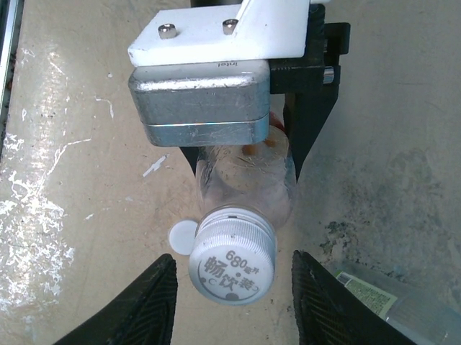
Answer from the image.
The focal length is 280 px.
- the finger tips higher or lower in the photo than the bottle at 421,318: higher
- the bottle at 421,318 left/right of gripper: right
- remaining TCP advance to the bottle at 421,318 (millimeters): 80
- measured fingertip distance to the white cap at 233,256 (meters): 0.008
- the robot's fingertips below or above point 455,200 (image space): below
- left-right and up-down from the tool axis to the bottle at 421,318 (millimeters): right 155 and down 142
